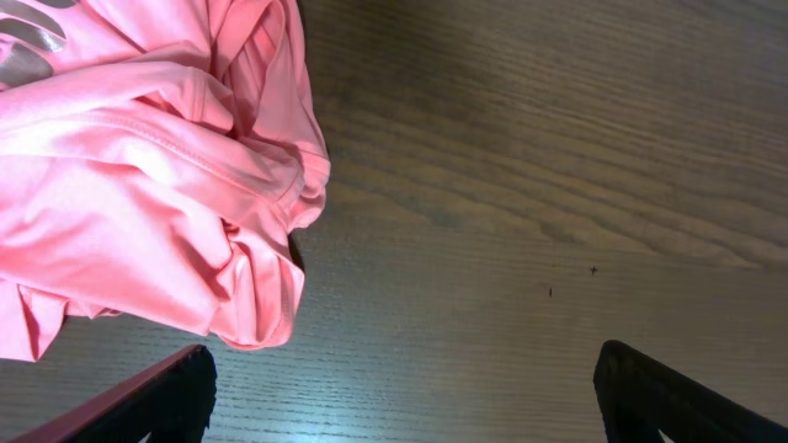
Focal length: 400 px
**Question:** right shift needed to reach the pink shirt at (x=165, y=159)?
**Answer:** No.

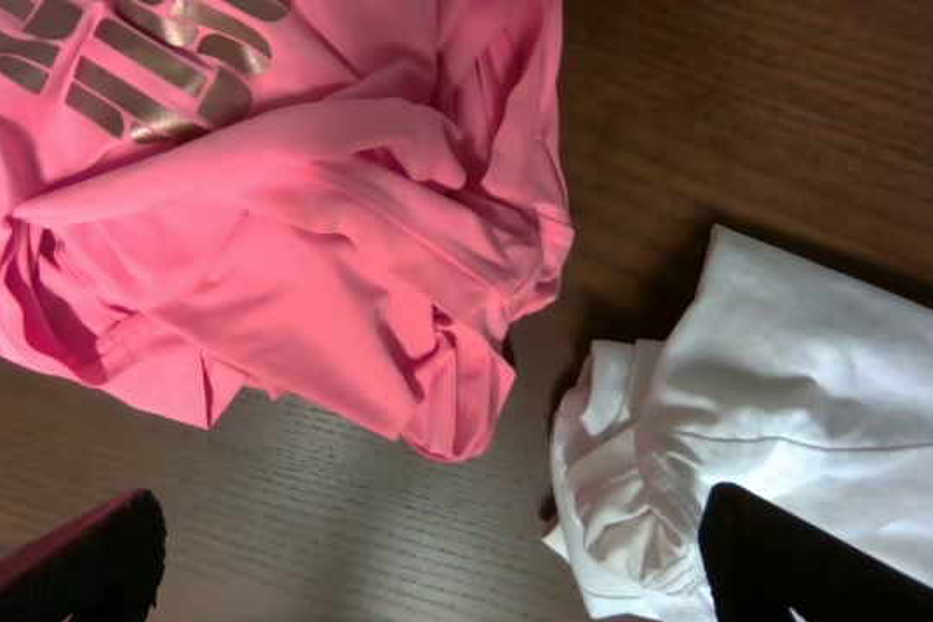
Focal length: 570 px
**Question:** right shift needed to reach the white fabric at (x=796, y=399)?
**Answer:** Yes.

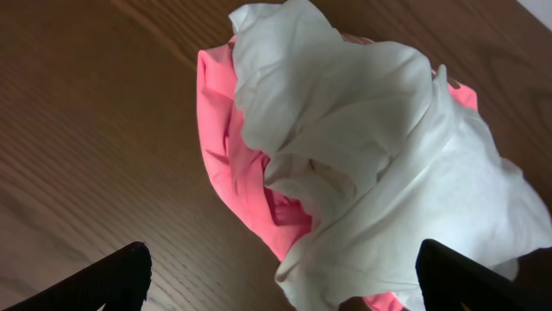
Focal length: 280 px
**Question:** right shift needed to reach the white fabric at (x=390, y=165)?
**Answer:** Yes.

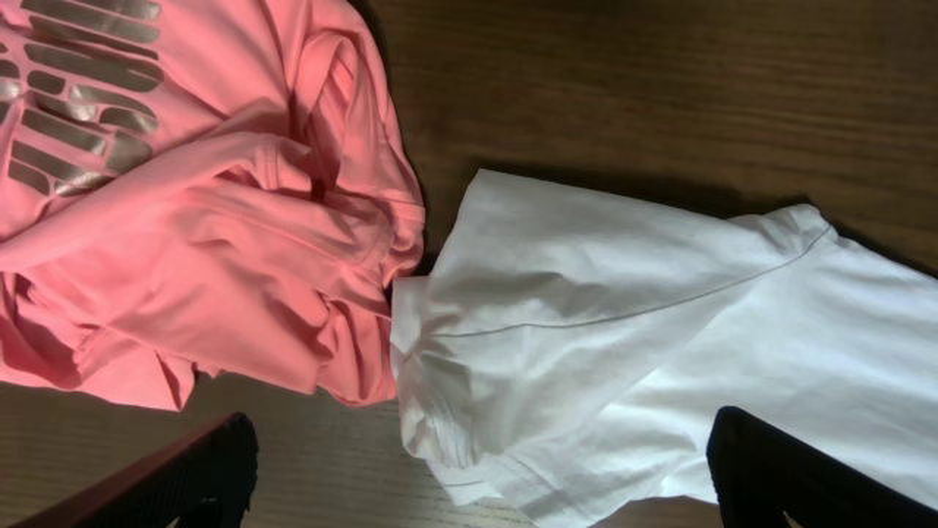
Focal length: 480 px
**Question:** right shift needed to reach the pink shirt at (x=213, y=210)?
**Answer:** No.

